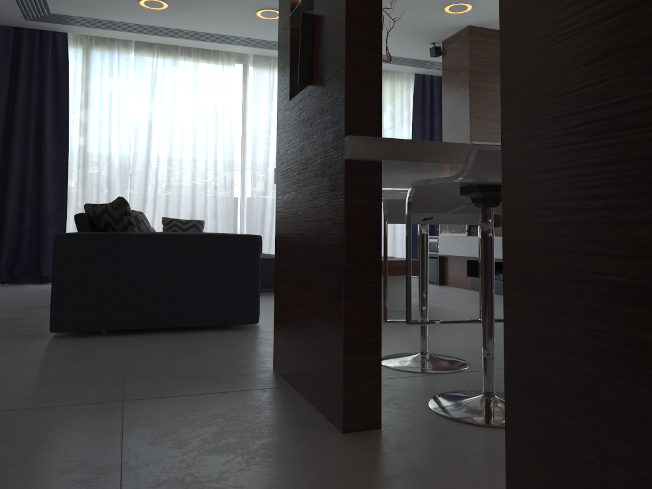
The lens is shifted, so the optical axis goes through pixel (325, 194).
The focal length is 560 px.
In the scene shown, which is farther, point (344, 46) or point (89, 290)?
point (89, 290)

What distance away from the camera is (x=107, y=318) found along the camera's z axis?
273 centimetres

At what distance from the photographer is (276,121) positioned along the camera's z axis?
651cm

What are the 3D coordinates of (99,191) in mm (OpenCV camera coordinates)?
(-2365, -24, 5861)

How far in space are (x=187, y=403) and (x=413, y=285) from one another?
428cm

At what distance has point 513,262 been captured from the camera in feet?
2.68

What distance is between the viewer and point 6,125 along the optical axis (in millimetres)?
5600

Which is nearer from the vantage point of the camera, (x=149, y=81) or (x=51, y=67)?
(x=51, y=67)

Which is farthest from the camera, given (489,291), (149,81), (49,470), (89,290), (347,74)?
(149,81)

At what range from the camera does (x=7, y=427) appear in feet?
4.75

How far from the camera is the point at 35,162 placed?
5670 millimetres

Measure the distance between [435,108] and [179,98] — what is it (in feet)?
10.4

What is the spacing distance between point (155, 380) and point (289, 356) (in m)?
0.47

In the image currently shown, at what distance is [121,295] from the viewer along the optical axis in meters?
2.76

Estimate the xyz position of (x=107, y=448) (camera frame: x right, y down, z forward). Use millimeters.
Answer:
(-510, 593, 1312)

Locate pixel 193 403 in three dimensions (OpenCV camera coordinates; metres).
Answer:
(-0.39, 0.62, 1.66)

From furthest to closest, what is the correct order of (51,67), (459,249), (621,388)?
1. (51,67)
2. (459,249)
3. (621,388)

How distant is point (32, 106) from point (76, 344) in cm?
391

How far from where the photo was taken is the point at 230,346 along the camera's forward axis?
8.26ft

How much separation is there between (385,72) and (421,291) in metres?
5.19

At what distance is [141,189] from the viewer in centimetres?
602

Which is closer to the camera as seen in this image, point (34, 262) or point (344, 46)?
point (344, 46)

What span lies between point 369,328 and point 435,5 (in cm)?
417
